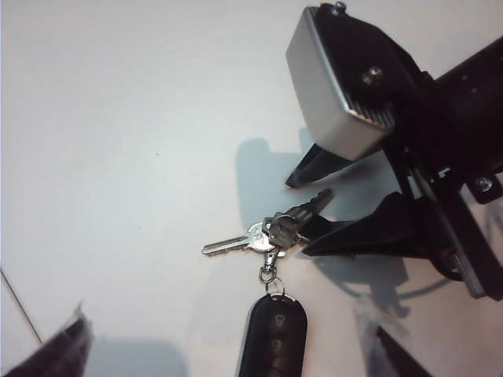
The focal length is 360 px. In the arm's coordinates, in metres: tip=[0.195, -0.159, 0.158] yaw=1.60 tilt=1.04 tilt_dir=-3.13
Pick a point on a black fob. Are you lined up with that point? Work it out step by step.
Black fob: at (271, 342)
Spot straight below the gripper: (230, 369)
Error right in the image ≈ 0.022 m
Error up in the image ≈ 0.013 m
Image right, in the arm's axes = (cos(yaw), sin(yaw)) = (cos(1.60), sin(1.60)) = (-0.029, 1.000)
Image up, in the arm's axes = (-sin(yaw), cos(yaw)) = (-1.000, -0.029)
Move = error right * image right + error up * image up = 0.022 * (-0.029, 1.000) + 0.013 * (-1.000, -0.029) = (-0.014, 0.022) m
Goal = tip + move = (0.195, -0.159) + (-0.014, 0.022) = (0.181, -0.137) m
Distance to move = sqrt((-0.014)^2 + 0.022^2) = 0.026 m
Lined up (within 0.02 m)? 0.026 >= 0.02, so no
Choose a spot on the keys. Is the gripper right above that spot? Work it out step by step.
Keys: at (271, 231)
Spot straight below the gripper: (230, 369)
Error right in the image ≈ 0.022 m
Error up in the image ≈ 0.084 m
Image right, in the arm's axes = (cos(yaw), sin(yaw)) = (cos(1.60), sin(1.60)) = (-0.029, 1.000)
Image up, in the arm's axes = (-sin(yaw), cos(yaw)) = (-1.000, -0.029)
Move = error right * image right + error up * image up = 0.022 * (-0.029, 1.000) + 0.084 * (-1.000, -0.029) = (-0.085, 0.020) m
Goal = tip + move = (0.195, -0.159) + (-0.085, 0.020) = (0.110, -0.139) m
Distance to move = sqrt((-0.085)^2 + 0.020^2) = 0.087 m
Lined up (within 0.02 m)? 0.087 >= 0.02, so no
